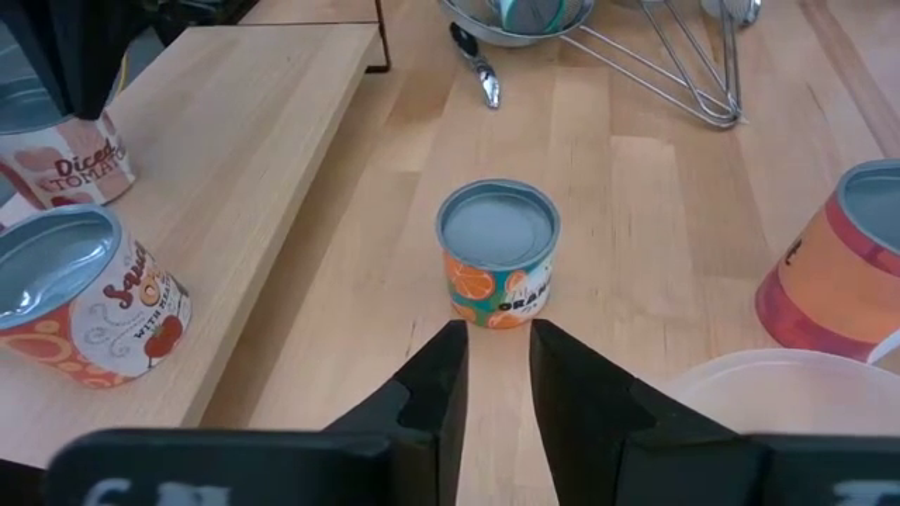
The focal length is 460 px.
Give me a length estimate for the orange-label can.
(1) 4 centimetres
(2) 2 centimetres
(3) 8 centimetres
(3) 8 centimetres
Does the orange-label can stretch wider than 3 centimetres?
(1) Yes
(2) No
(1) Yes
